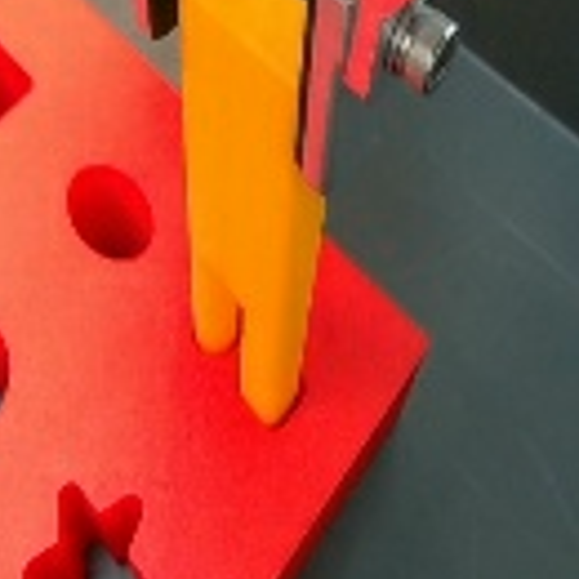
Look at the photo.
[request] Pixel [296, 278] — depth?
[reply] About 0.18 meters.
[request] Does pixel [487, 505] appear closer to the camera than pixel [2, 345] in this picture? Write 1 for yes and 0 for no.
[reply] 0
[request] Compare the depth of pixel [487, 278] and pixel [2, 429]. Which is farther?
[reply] Pixel [487, 278] sits farther back.
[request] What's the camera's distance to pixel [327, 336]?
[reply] About 0.24 meters from the camera.
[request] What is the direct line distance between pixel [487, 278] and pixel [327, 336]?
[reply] My estimate is 0.11 meters.
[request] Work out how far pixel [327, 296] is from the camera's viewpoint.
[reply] Depth: 0.25 meters.
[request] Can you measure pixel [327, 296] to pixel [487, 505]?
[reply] approx 0.09 meters
